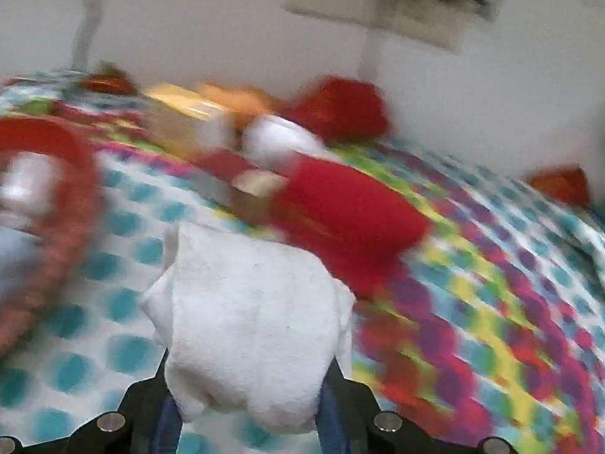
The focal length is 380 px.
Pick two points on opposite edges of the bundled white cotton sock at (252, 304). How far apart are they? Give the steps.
True size ~ 5.0 cm
Endpoints: (228, 409), (268, 241)
Size in pixels = sqrt((268 - 228)**2 + (409 - 241)**2) = 173 px
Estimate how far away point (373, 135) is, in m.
0.336
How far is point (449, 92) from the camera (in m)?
0.312
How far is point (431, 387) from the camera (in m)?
0.177
